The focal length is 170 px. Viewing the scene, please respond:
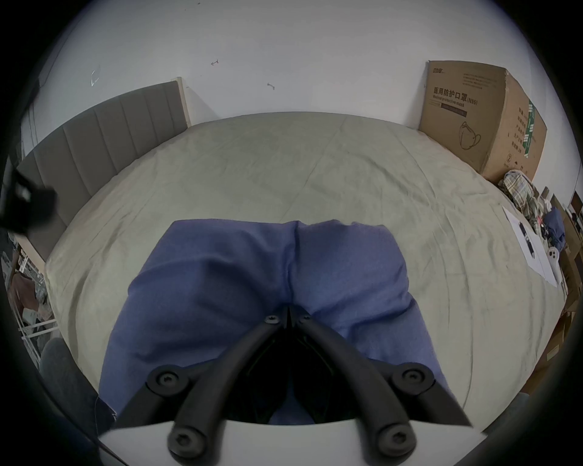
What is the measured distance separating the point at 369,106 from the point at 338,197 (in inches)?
37.30

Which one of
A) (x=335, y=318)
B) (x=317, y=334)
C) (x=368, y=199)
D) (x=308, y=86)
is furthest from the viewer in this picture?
(x=308, y=86)

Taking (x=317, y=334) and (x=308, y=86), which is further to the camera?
(x=308, y=86)

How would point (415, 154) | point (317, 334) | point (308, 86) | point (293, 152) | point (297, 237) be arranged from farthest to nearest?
point (308, 86) → point (415, 154) → point (293, 152) → point (297, 237) → point (317, 334)

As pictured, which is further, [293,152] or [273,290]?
[293,152]

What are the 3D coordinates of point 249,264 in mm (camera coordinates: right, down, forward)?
(-28, 21, 113)

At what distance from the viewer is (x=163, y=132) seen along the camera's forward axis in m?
0.673

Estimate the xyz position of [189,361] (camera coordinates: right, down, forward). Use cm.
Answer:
(-6.3, 7.8, 7.4)

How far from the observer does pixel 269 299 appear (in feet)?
0.351

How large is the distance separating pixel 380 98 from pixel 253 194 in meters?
1.020

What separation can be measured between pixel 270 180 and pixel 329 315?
20.3cm

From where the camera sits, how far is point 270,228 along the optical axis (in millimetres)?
129

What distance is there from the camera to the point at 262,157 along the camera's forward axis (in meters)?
0.312

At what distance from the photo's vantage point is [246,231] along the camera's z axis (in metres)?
0.126

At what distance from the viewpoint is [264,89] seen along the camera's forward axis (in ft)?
2.473

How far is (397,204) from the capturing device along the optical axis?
0.202 m

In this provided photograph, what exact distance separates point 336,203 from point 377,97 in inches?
38.61

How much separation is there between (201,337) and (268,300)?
0.051 m

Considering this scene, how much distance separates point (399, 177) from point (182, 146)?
0.627m

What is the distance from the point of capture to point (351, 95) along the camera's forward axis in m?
0.723

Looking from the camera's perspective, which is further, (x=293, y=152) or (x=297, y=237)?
(x=293, y=152)

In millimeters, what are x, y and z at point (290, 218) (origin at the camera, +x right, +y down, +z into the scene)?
(-1, -17, 187)

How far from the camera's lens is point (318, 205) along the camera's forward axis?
20.2cm
